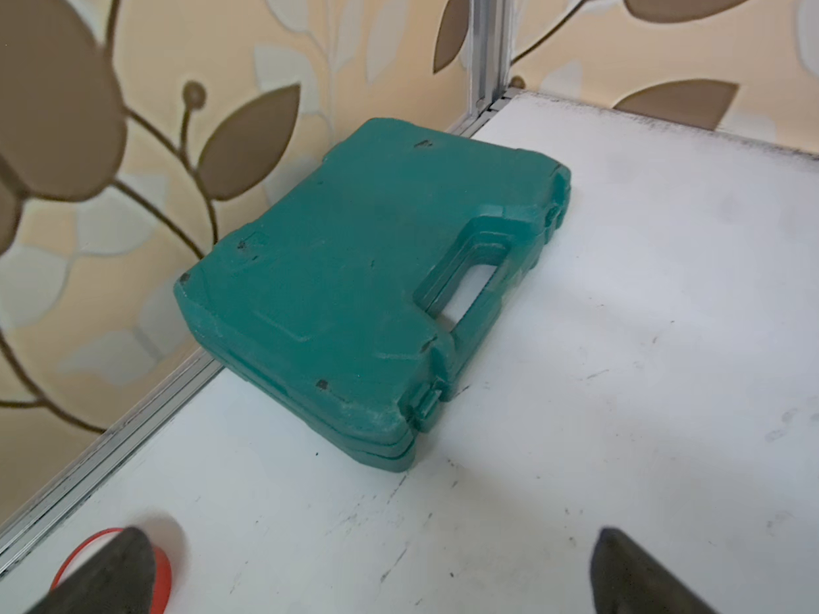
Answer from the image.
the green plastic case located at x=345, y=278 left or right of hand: left
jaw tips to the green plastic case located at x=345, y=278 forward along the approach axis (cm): 18.4
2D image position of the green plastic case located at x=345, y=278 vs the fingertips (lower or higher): higher
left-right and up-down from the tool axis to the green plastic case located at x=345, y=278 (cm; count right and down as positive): [-1.5, 2.1]
